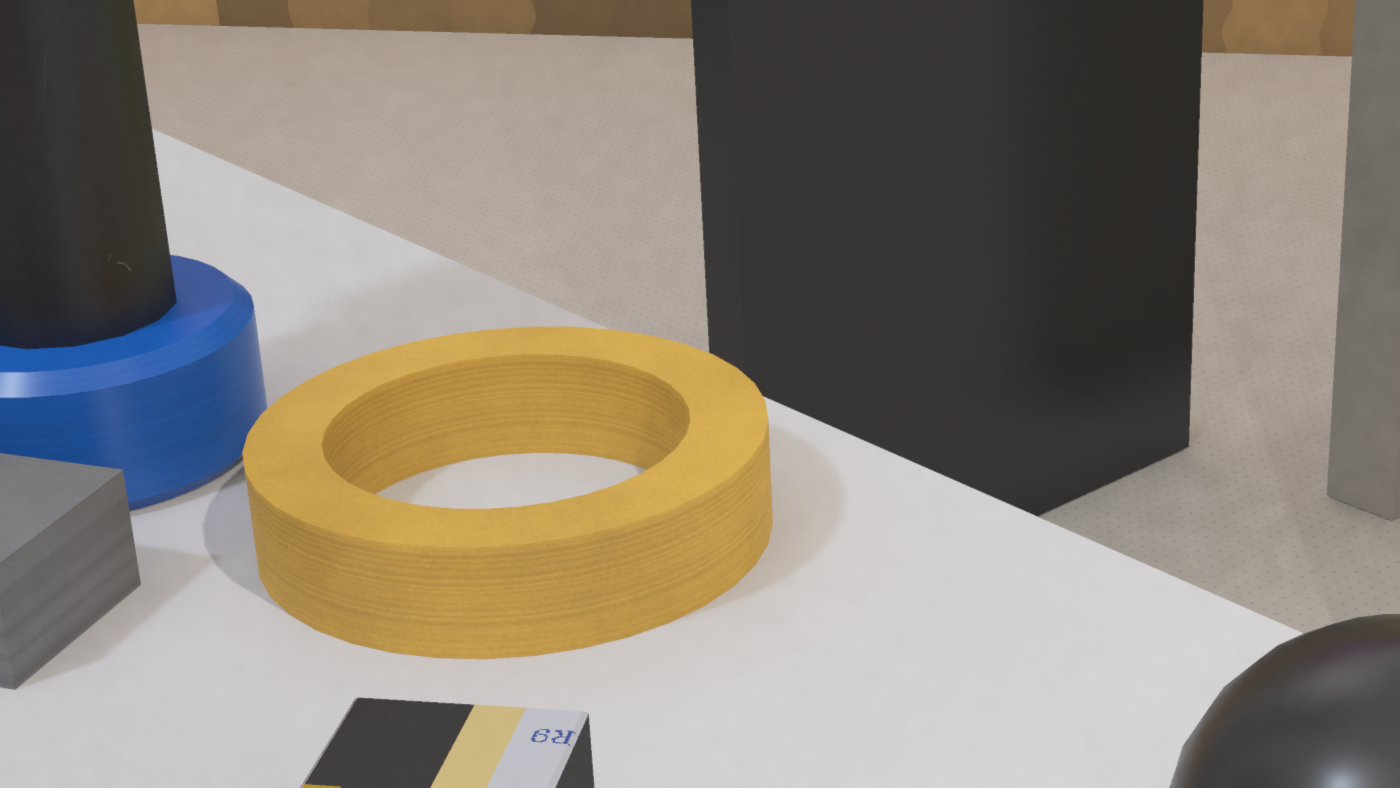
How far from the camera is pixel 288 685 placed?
473 mm

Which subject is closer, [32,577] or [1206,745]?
[1206,745]

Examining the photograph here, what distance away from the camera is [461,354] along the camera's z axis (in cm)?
55.5

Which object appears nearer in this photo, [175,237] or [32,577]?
[32,577]

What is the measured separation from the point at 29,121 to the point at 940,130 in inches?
67.87

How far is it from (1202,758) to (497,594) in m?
0.17

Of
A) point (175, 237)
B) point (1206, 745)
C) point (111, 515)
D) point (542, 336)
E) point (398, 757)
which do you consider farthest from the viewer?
point (175, 237)

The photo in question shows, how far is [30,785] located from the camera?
0.45m

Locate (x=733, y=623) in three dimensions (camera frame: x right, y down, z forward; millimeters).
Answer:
(6, 44, 487)

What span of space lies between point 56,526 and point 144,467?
0.186 feet

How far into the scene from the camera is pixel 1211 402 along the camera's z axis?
2.67m

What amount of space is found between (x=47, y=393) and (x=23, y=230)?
35mm

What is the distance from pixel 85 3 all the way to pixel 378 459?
0.374 feet

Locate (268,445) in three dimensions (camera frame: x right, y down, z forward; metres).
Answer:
(-0.089, 0.011, 0.515)

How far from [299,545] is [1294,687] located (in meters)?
0.22

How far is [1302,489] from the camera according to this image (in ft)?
8.11

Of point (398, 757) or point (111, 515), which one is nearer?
point (398, 757)

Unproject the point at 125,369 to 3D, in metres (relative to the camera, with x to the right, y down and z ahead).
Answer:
(-0.122, -0.005, 0.532)

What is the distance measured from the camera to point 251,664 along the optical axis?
0.48m

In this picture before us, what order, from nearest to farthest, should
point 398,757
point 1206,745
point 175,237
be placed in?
point 1206,745 → point 398,757 → point 175,237

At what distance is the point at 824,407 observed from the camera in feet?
7.24

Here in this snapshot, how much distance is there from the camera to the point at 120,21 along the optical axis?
20.78 inches

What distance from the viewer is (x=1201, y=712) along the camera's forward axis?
44.8 centimetres
